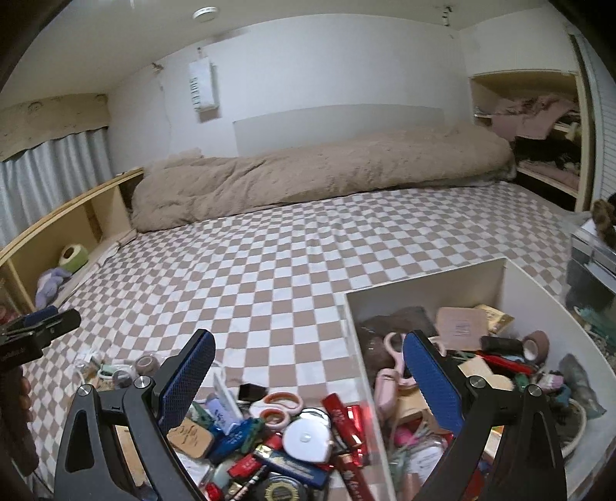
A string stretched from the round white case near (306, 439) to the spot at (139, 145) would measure 156.5 cm.
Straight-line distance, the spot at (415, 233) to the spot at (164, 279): 70.3 cm.
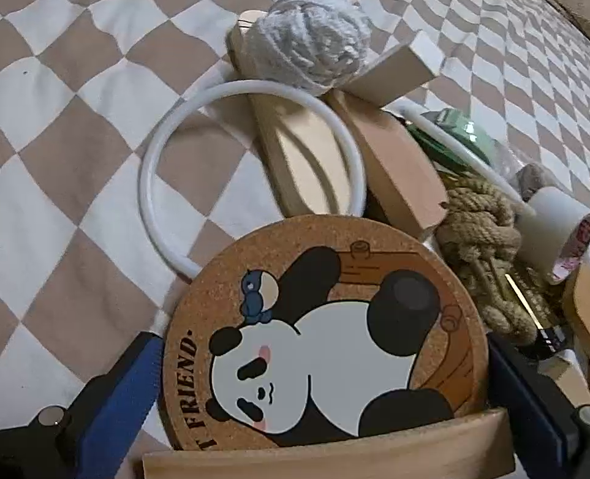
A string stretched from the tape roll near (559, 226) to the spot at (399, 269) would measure 9.3 cm.
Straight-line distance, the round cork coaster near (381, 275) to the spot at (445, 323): 2.2 cm.
